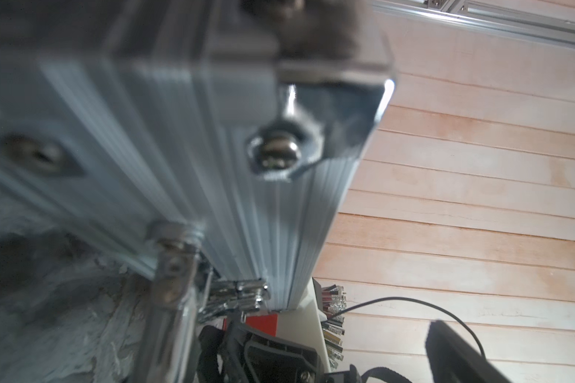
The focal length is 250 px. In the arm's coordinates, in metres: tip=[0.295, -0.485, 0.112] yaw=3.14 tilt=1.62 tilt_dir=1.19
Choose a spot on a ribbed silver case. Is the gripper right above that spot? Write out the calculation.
Ribbed silver case: pixel (139, 102)
Going straight down, the gripper lands at: (44, 324)
Gap right in the picture ≈ 0.082 m
Gap up in the picture ≈ -0.008 m (as if seen from straight overhead; perspective puts the point's pixel above the landing spot)
Picture right, in the arm's axes = (cos(yaw), sin(yaw)) = (cos(3.14), sin(3.14)) = (-1.000, 0.002)
Picture up, in the arm's axes = (-sin(yaw), cos(yaw)) = (-0.002, -1.000)
Move = gap right * picture right + gap up * picture up = 0.082 * (-1.000, 0.002) + (-0.008) * (-0.002, -1.000) = (-0.082, 0.008) m
Goal = tip + move = (0.295, -0.485) + (-0.082, 0.008) = (0.213, -0.477) m
Length of the move = sqrt((-0.082)^2 + 0.008^2) = 0.082 m
Lined up (within 0.02 m)? 0.082 >= 0.02, so no
